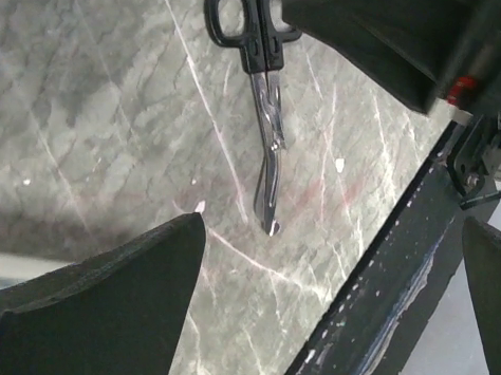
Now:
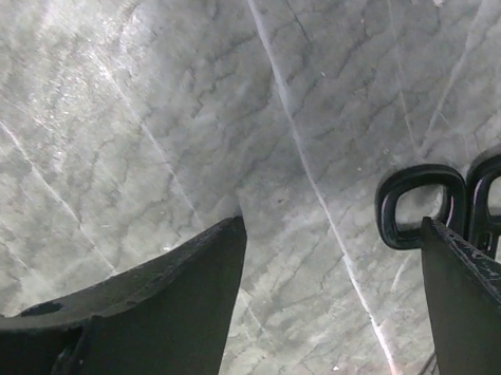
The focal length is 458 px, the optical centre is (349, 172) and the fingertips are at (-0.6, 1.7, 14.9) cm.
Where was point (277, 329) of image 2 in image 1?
[143, 130]
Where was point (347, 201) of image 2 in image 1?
[185, 8]
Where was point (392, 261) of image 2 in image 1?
[220, 66]
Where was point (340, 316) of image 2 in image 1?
[191, 119]
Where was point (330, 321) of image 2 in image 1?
[184, 124]
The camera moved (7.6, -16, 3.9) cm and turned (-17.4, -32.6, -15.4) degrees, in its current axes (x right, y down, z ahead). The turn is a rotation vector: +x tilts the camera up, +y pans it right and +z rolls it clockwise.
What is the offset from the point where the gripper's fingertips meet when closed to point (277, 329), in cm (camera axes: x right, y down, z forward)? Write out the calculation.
In image 1: (143, 130)
Lens distortion: small
Without the rotation = (143, 130) rotated by (17.4, 32.6, 15.4) degrees = (448, -32)
Shift in y = -32 - 329 = -361 px
Pixels from centre = -32 - 172 = -204 px
Depth = (focal length × move down - pixels from centre × move ahead) / shift = (458 × (-16) - (-204) × 3.9) / (-361) = (-7328 - (-795.6)) / (-361) = -6532.4 / (-361) = 18.1 cm
Right of the camera = (x - centre x) × depth / focal length = (277 - 349) × 18.1 / 458 = -2.8 cm
Down from the camera = (y - centre y) × depth / focal length = (329 - 172) × 18.1 / 458 = 6.2 cm
From the fingertips = (right, down, depth) - fingertips = (-2.8, 6.2, 18.1) - (-0.6, 1.7, 14.9) = (-2.2, 4.5, 3.2) cm
Would the fingertips close on that exact spot? no
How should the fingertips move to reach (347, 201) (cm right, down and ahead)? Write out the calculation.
In image 1: (185, 8)
Lens distortion: small
Without the rotation = (185, 8) rotated by (17.4, 32.6, 15.4) degrees = (528, -182)
Shift in y = -182 - 201 = -383 px
Pixels from centre = -182 - 172 = -354 px
Depth = (focal length × move down - pixels from centre × move ahead) / shift = (458 × (-16) - (-354) × 3.9) / (-383) = (-7328 - (-1380.6)) / (-383) = -5947.4 / (-383) = 15.5 cm
Right of the camera = (x - centre x) × depth / focal length = (347 - 349) × 15.5 / 458 = -0.1 cm
Down from the camera = (y - centre y) × depth / focal length = (201 - 172) × 15.5 / 458 = 1.0 cm
From the fingertips = (right, down, depth) - fingertips = (-0.1, 1.0, 15.5) - (-0.6, 1.7, 14.9) = (0.5, -0.7, 0.6) cm
Would the fingertips close on that exact spot? maybe
